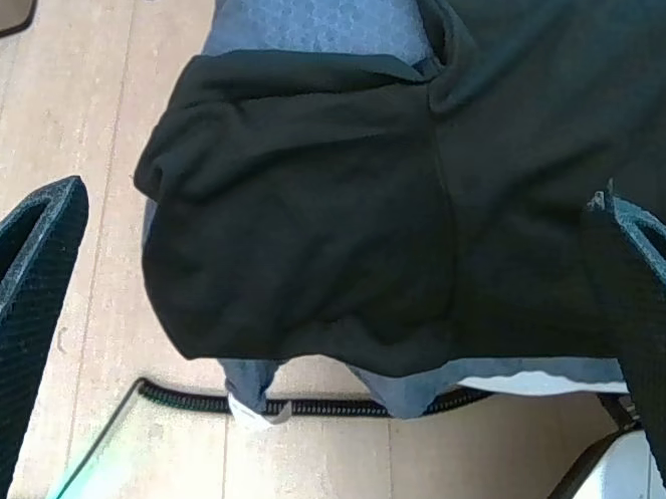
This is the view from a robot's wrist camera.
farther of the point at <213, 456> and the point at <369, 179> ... the point at <213, 456>
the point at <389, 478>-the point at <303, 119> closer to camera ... the point at <303, 119>
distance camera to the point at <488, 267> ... 13.4in
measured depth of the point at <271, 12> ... 12.9in
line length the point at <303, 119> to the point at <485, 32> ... 3.5in
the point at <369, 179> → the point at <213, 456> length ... 26.4in
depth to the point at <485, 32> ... 11.5in
